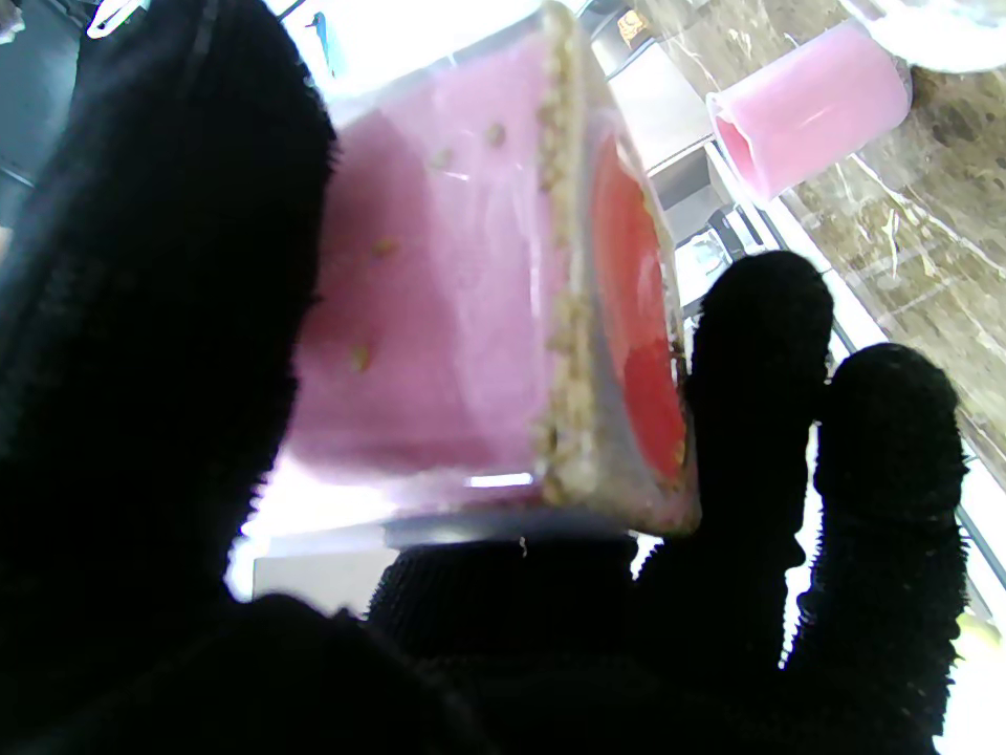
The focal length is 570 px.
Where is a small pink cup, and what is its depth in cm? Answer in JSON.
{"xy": [826, 98], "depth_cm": 27.7}
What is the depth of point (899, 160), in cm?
31.2
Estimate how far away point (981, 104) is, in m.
0.23
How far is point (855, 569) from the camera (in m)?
0.09
